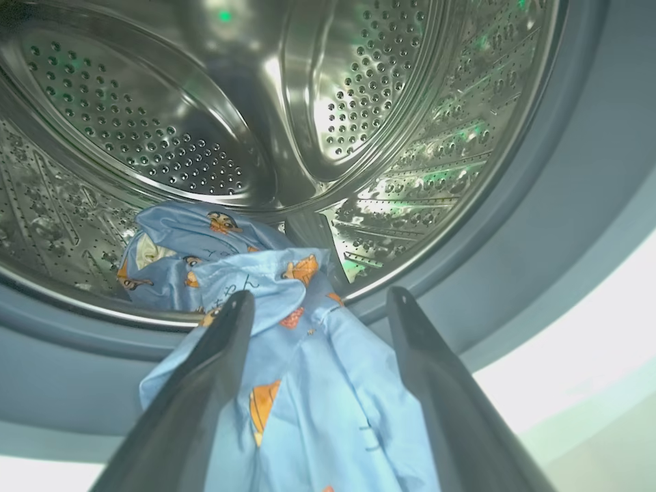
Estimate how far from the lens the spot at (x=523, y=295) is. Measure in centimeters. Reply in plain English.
The distance between the lens and the spot at (x=523, y=295) is 14.9cm.
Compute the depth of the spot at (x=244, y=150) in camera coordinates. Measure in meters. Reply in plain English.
The distance between the lens and the spot at (x=244, y=150) is 0.449m.
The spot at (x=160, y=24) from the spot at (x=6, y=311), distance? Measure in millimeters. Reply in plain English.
The distance from the spot at (x=160, y=24) to the spot at (x=6, y=311) is 307mm.
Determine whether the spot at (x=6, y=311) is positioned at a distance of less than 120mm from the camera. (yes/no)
No
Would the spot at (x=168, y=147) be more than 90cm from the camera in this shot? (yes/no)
No
